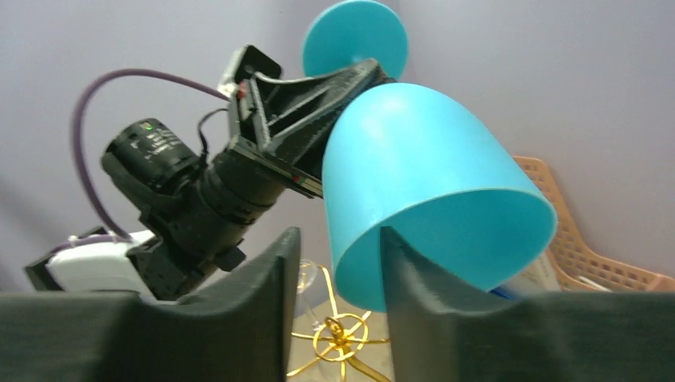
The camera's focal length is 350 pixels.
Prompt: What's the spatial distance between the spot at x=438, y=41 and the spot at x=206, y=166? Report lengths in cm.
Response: 67.6

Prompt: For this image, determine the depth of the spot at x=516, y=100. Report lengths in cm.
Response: 66.2

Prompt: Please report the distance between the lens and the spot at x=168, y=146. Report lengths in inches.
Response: 10.7

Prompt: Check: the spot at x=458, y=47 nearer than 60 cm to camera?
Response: No.

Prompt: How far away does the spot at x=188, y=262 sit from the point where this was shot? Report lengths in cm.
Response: 29.4

